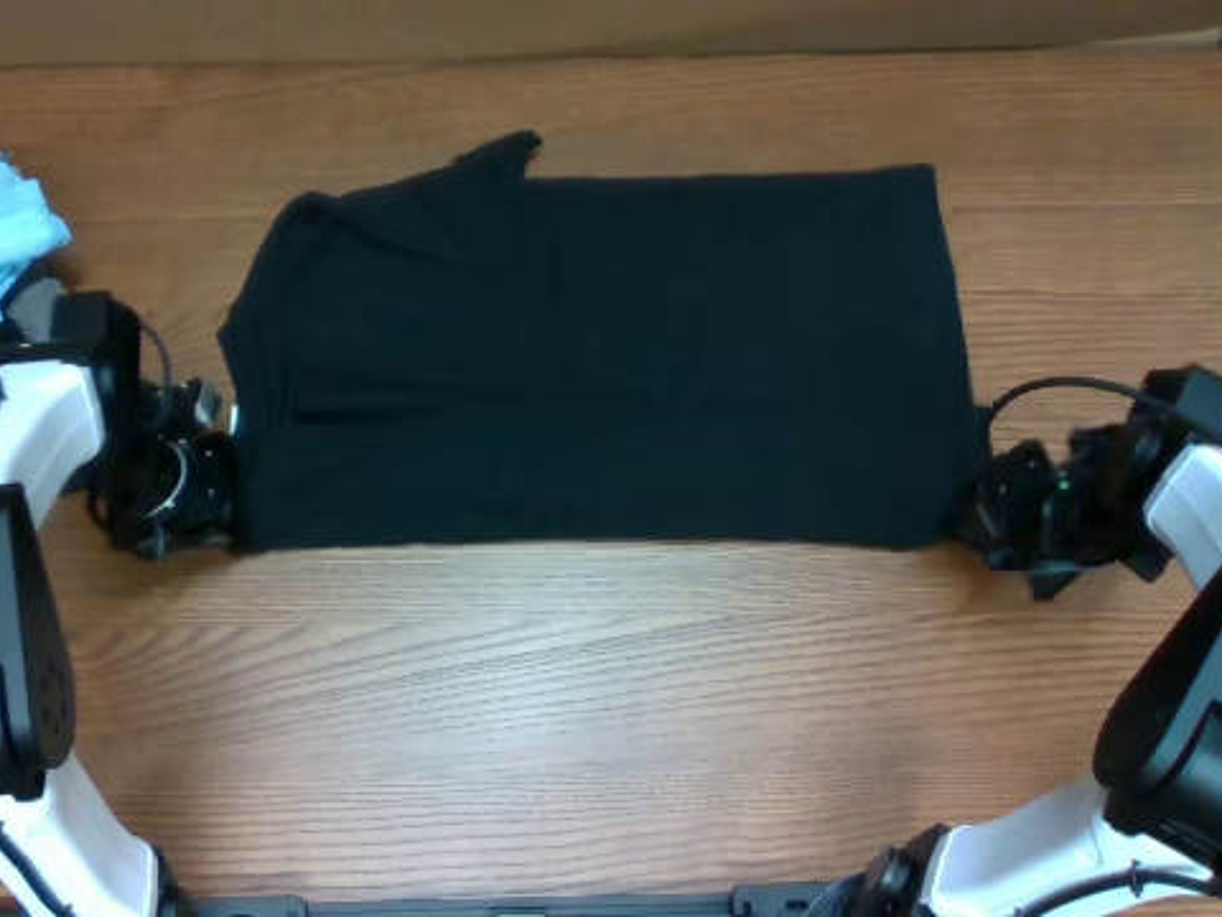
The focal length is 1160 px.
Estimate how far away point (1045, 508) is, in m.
0.792
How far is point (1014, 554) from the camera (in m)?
0.822
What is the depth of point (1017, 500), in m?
0.821
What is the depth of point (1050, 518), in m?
0.786
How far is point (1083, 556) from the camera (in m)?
0.776
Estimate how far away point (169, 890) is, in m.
0.706
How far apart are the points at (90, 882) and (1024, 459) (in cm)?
67.5
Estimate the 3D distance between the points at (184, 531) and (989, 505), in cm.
57.3
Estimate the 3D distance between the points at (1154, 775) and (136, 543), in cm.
63.1
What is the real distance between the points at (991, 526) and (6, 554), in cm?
66.0
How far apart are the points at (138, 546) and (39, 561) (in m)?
0.329
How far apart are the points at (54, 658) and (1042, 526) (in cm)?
64.1
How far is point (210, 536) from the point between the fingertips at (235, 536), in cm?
8.1
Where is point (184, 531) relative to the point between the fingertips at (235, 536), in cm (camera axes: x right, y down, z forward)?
-2.1, -0.9, -7.9
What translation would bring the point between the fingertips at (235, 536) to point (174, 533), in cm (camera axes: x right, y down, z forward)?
-2.5, -0.8, -9.4
